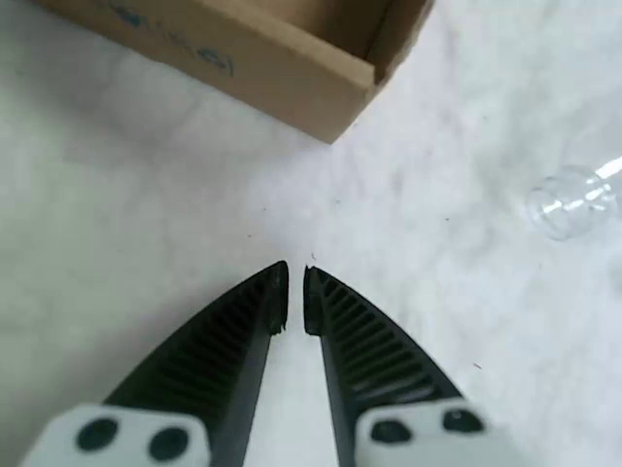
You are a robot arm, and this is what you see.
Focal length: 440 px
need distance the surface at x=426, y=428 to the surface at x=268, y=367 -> 9.6cm.
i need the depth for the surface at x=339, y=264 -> 16.9cm.
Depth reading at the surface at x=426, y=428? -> 7.5cm.
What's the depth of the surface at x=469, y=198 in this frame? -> 17.8cm.
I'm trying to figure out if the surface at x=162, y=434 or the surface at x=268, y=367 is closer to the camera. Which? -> The surface at x=162, y=434.
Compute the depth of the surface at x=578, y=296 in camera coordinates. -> 17.8cm.
